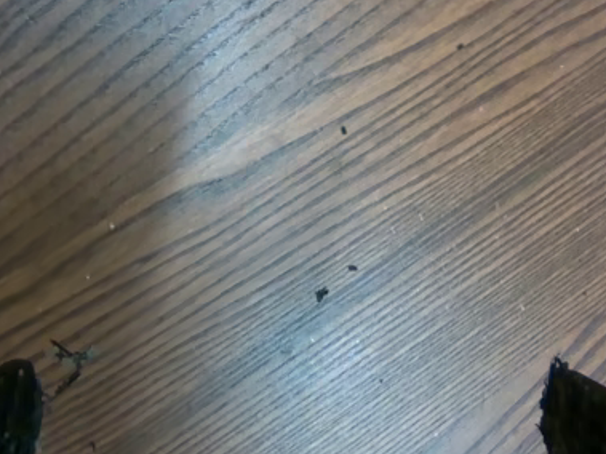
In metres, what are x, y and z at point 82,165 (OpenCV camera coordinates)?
(-0.072, -0.020, 0.169)

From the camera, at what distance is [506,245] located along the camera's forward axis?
224mm

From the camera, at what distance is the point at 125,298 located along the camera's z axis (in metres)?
0.184

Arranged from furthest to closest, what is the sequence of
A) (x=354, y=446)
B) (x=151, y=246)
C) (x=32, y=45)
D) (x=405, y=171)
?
1. (x=354, y=446)
2. (x=405, y=171)
3. (x=151, y=246)
4. (x=32, y=45)

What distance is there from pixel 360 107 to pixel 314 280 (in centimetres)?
6.8

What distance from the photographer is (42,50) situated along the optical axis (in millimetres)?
157

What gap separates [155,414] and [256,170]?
0.327 feet

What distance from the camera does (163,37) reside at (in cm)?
16.6

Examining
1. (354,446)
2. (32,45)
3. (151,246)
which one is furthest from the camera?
(354,446)

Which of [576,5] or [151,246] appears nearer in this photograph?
[151,246]

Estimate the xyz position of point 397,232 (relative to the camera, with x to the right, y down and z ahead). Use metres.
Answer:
(0.038, 0.002, 0.207)

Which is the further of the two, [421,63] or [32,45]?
[421,63]

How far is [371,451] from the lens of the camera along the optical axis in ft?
0.755

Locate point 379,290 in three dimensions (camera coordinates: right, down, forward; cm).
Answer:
(3.1, 2.5, 21.2)

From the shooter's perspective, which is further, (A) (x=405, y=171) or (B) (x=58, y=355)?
(A) (x=405, y=171)

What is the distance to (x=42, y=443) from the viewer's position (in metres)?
0.188

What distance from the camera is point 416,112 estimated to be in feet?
0.647

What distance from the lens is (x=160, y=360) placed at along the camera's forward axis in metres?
0.193

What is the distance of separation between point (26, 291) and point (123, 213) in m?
0.041

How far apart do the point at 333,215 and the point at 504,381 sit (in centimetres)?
12.0

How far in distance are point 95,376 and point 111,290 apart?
3.3 centimetres

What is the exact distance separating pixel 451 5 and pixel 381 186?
0.072 metres

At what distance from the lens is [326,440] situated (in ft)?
0.728
